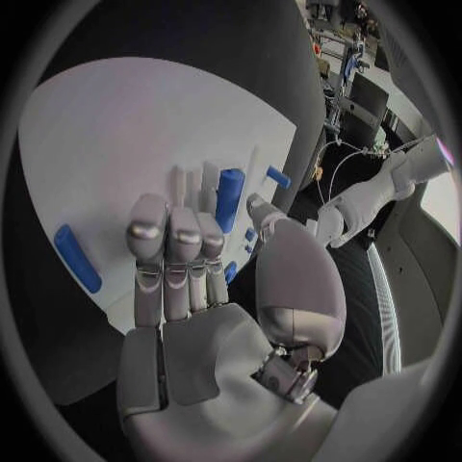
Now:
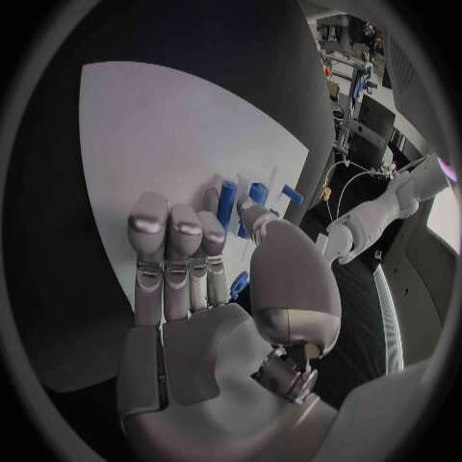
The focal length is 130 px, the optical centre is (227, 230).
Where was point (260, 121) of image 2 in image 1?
[231, 96]
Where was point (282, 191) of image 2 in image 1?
[266, 174]
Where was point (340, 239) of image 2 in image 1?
[331, 222]
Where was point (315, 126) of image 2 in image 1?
[303, 103]
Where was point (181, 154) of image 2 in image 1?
[129, 150]
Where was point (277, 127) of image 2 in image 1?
[255, 102]
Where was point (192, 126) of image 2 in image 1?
[138, 115]
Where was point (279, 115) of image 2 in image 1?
[258, 89]
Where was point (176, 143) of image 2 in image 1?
[122, 139]
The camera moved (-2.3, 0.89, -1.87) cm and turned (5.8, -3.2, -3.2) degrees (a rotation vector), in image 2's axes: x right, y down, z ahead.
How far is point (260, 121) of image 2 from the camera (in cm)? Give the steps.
Same point in image 1: (231, 96)
Lens distortion: too large to triangulate
Depth by eye ≈ 12.8 cm
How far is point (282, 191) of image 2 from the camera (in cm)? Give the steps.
Same point in image 1: (266, 174)
Lens distortion: too large to triangulate
Depth by eye ≈ 24.3 cm
